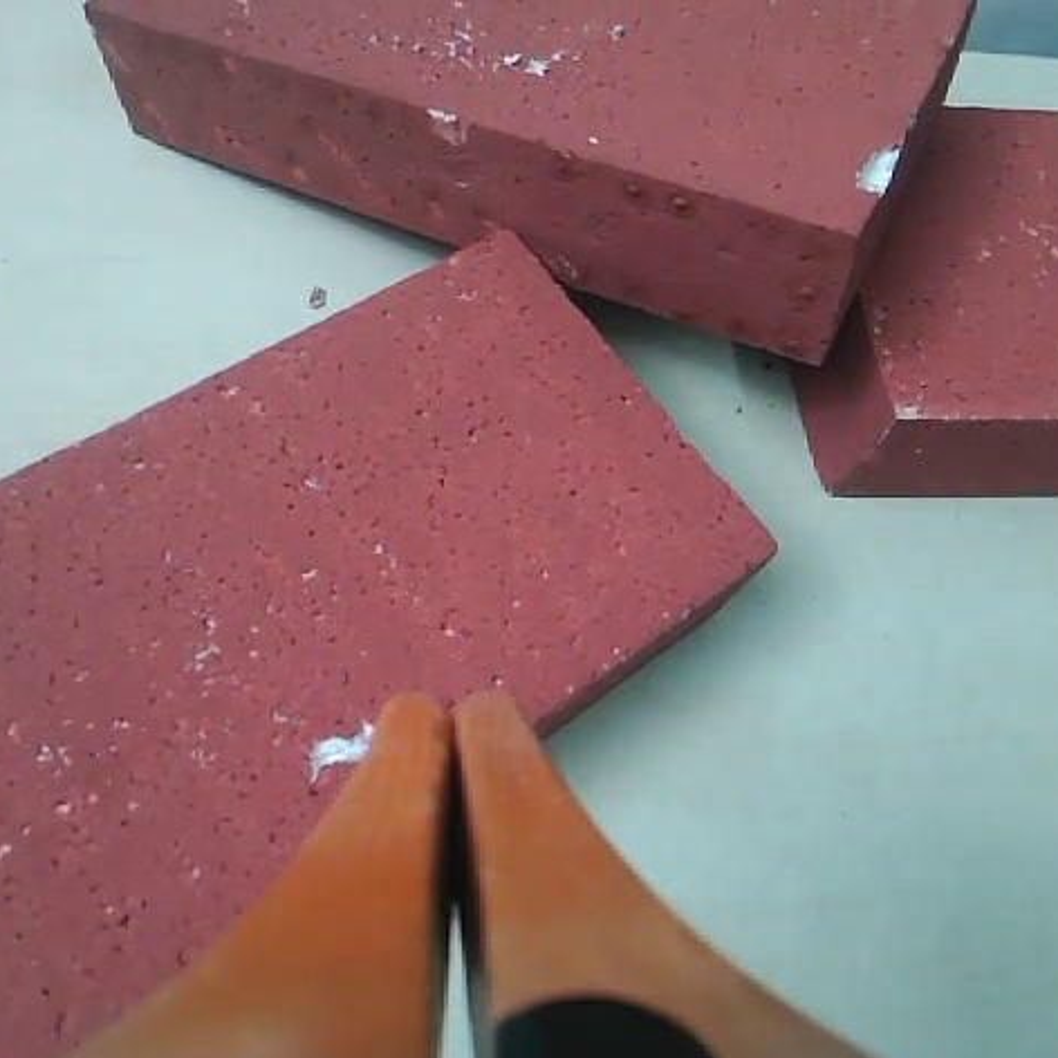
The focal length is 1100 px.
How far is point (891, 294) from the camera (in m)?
0.330
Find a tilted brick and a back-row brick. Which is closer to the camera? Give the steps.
Tilted brick: pixel (579, 93), depth ≈ 30.0 cm
Back-row brick: pixel (1027, 314), depth ≈ 33.4 cm
Depths: 30.0 < 33.4
Answer: tilted brick
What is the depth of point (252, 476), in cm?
26.9
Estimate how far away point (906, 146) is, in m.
0.292
